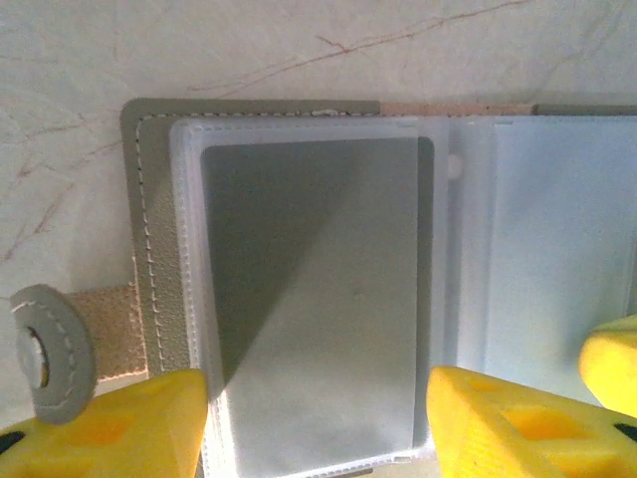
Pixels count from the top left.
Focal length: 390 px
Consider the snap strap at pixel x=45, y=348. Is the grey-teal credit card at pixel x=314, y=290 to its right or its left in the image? right
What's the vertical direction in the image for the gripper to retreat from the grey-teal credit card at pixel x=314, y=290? down
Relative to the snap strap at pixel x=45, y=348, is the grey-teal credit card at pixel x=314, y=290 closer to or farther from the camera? farther
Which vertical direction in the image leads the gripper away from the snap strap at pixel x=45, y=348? down
